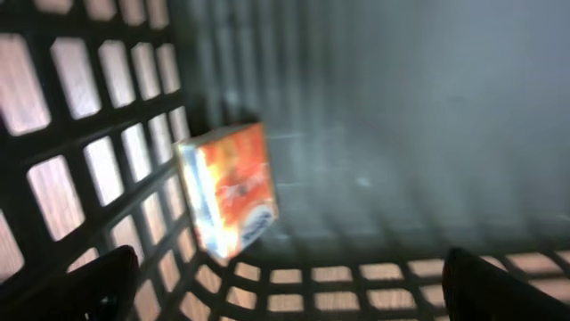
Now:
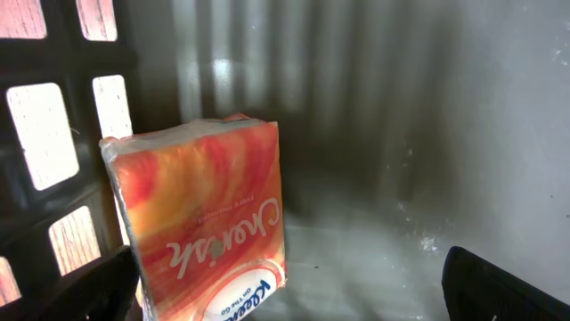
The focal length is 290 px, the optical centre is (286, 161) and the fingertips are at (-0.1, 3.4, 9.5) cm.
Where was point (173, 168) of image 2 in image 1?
[222, 148]
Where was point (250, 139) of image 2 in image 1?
[251, 131]
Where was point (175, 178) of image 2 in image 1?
[223, 152]
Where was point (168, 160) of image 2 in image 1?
[219, 143]
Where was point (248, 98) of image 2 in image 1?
[246, 112]
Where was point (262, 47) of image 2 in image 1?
[253, 83]
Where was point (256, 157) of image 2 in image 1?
[252, 142]
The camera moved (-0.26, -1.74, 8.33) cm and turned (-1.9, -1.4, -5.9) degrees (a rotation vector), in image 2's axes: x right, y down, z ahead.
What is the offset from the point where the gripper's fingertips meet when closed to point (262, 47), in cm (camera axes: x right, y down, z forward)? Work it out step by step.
Same point in image 1: (253, 83)
Lens distortion: small
Corrected for the turn = (253, 83) rotated by (1.9, 1.4, 5.9) degrees = (269, 70)
Shift in y = 70 - 47 = 23 px
Pixels from centre = 70 - 161 = -91 px
Depth = (focal length · move down - pixels from centre · move ahead) / shift = (290 · (-1.74) - (-91) · 8.33) / 23 = (-504.6 - (-758.03)) / 23 = 253.43 / 23 = 11.0 cm
Right of the camera = (x - centre x) · depth / focal length = (262 - 286) · 11.0 / 290 = -0.9 cm
Down from the camera = (y - centre y) · depth / focal length = (47 - 161) · 11.0 / 290 = -4.3 cm
Offset = (right, down, depth) - fingertips = (-0.9, -4.3, 11.0) - (-0.1, 3.4, 9.5) = (-0.8, -7.7, 1.5) cm
Is that point where the fingertips would close? no
